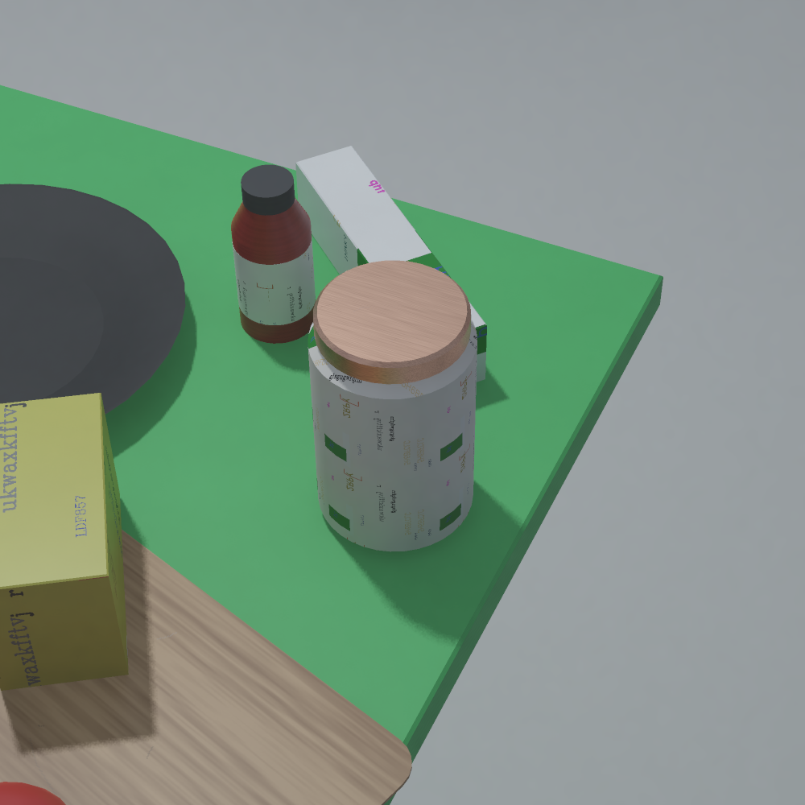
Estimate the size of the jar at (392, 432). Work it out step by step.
True size ≈ 15.6 cm
Opposite edges: (392, 260), (392, 551)
Apparent size = 551 − 260 = 291 px
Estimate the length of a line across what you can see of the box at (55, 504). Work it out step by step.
True size ≈ 14.6 cm
Opposite edges: (50, 398), (64, 682)
Apparent size = √((64 − 50)² + (682 − 398)²) = 284 px
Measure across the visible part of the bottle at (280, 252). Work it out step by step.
True size ≈ 4.6 cm
Opposite edges: (233, 257), (312, 250)
Apparent size = √((312 − 233)² + (257 − 250)²) = 79 px
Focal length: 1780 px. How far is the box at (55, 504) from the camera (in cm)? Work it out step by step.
Distance = focal length × true size / apparent size = 1780 × 14.6 / 284 = 91.5 cm
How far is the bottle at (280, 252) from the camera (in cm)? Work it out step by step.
Distance = focal length × true size / apparent size = 1780 × 4.6 / 79 = 103.6 cm
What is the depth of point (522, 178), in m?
2.206
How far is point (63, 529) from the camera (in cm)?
85.9
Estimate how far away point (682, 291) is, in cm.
205.7
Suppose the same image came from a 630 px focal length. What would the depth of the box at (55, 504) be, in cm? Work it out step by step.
Distance = focal length × true size / apparent size = 630 × 14.6 / 284 = 32.4 cm
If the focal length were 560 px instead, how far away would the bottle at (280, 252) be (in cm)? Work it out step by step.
Distance = focal length × true size / apparent size = 560 × 4.6 / 79 = 32.6 cm
